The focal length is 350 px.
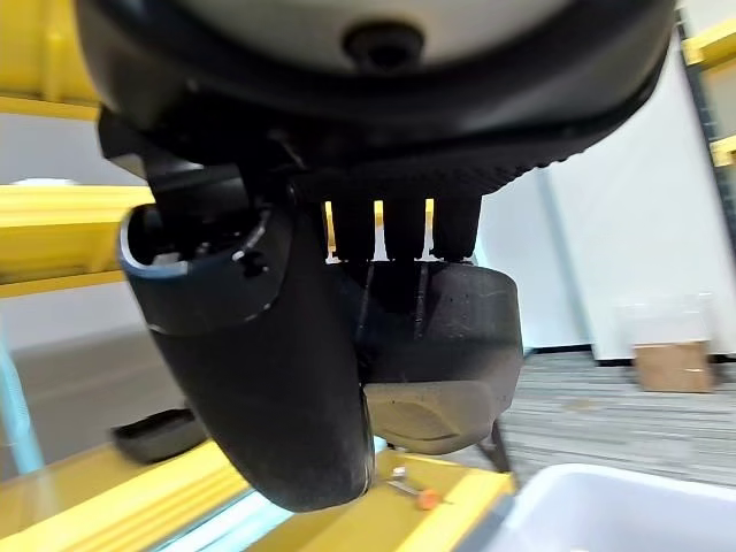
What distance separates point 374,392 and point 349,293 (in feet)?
0.089

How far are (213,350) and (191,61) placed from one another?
0.153ft

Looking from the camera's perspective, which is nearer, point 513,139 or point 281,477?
point 513,139

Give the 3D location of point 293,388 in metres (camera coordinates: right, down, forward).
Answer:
(-0.015, 0.021, 0.072)

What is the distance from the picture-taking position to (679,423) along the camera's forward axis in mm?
1194

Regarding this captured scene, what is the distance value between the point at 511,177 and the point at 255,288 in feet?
0.173

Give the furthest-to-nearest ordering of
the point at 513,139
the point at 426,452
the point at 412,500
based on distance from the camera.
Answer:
the point at 412,500 > the point at 426,452 > the point at 513,139

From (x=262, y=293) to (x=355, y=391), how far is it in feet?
0.120

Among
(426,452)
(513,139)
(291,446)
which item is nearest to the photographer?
(513,139)

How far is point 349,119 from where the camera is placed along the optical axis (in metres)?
0.050

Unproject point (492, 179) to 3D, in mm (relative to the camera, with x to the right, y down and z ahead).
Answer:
(25, -21, 68)

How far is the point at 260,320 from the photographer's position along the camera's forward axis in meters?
0.063

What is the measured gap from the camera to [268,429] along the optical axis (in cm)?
7.6

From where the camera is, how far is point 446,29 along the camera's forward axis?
0.042m

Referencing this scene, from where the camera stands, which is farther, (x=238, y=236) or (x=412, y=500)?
(x=412, y=500)

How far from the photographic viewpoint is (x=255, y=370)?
0.224ft

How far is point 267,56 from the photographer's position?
46 mm

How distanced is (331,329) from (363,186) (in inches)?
1.21

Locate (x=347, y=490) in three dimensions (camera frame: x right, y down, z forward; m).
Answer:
(-0.005, 0.054, 0.091)

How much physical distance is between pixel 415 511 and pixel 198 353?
100.2 centimetres

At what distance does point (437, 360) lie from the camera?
0.281ft

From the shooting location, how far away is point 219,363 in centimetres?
6.7

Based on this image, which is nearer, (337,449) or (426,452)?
(337,449)
